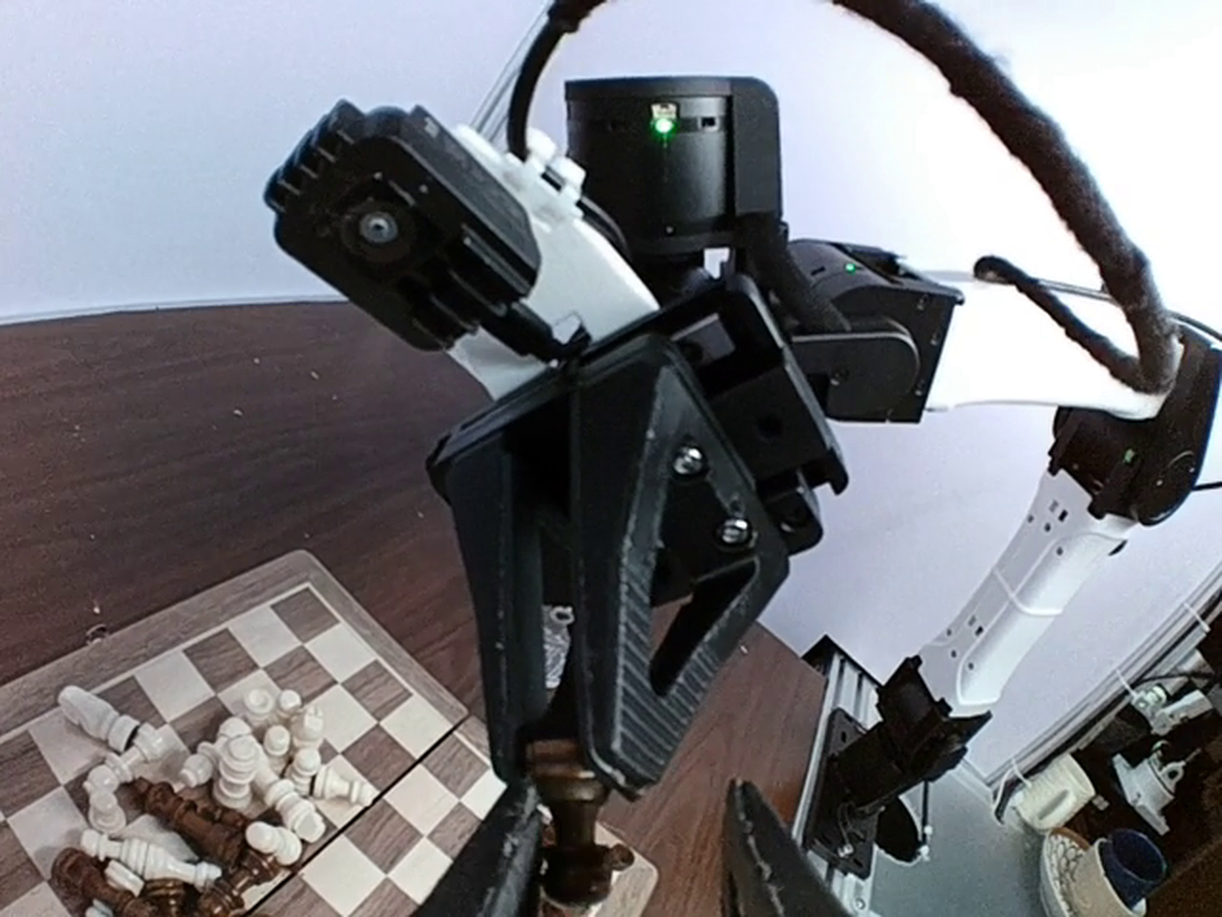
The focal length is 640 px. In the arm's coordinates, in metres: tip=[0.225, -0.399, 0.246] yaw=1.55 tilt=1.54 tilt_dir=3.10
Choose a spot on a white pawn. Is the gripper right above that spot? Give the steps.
White pawn: at (277, 841)
Spot straight below the gripper: (636, 811)
Gap right in the picture ≈ -0.051 m
Gap up in the picture ≈ 0.051 m (measured in the arm's xy plane; from this camera angle, the point appears below the landing spot)
Picture right, in the arm's axes = (cos(yaw), sin(yaw)) = (cos(1.55), sin(1.55)) = (0.021, 1.000)
Picture up, in the arm's axes = (-sin(yaw), cos(yaw)) = (-1.000, 0.021)
Move = gap right × picture right + gap up × picture up = -0.051 × (0.021, 1.000) + 0.051 × (-1.000, 0.021) = (-0.052, -0.050) m
Goal = tip + move = (0.225, -0.399) + (-0.052, -0.050) = (0.173, -0.449) m
Distance to move = √((-0.052)² + (-0.050)²) = 0.072 m
Lined up (within 0.02 m)? 0.072 ≥ 0.02, so no
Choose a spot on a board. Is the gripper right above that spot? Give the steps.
Board: at (277, 629)
Spot straight below the gripper: (636, 811)
Gap right in the picture ≈ -0.101 m
Gap up in the picture ≈ 0.176 m
Picture right, in the arm's axes = (cos(yaw), sin(yaw)) = (cos(1.55), sin(1.55)) = (0.021, 1.000)
Picture up, in the arm's axes = (-sin(yaw), cos(yaw)) = (-1.000, 0.021)
Move = gap right × picture right + gap up × picture up = -0.101 × (0.021, 1.000) + 0.176 × (-1.000, 0.021) = (-0.178, -0.097) m
Goal = tip + move = (0.225, -0.399) + (-0.178, -0.097) = (0.047, -0.496) m
Distance to move = √((-0.178)² + (-0.097)²) = 0.203 m
Lined up (within 0.02 m)? 0.203 ≥ 0.02, so no
